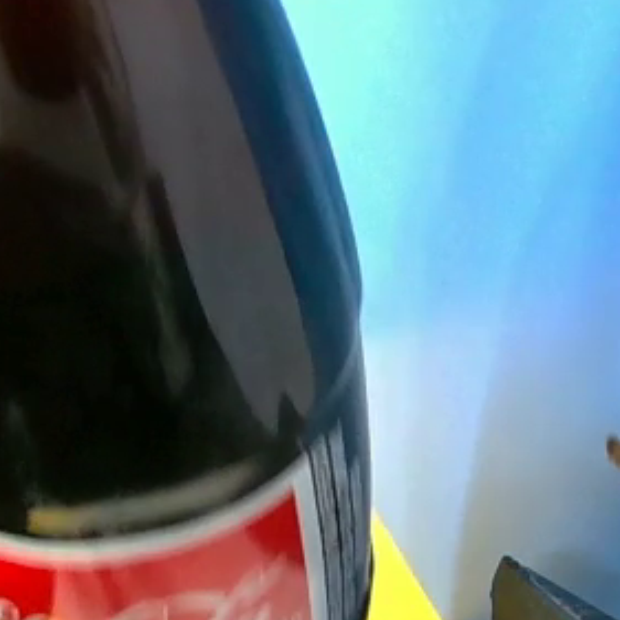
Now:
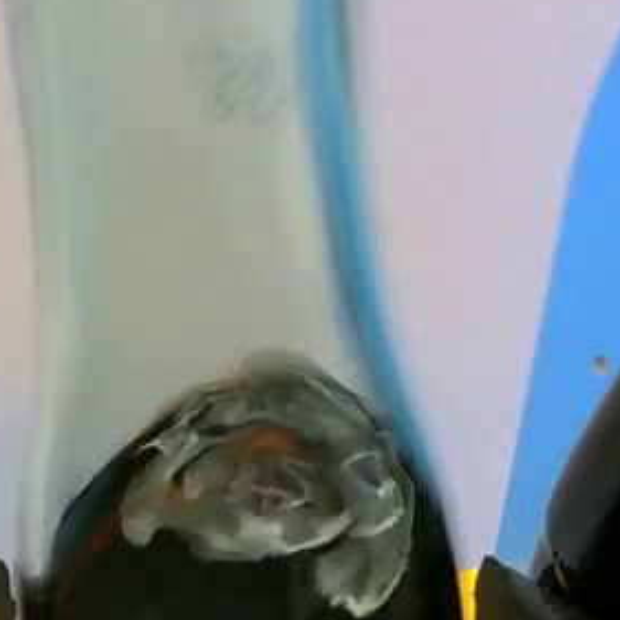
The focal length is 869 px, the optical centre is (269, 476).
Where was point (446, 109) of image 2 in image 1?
out of view
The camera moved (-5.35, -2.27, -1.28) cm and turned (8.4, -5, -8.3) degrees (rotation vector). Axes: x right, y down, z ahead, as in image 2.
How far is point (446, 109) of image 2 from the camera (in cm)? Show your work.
Match in image 1: out of view, so can't triangulate
Depth: about 31.5 cm
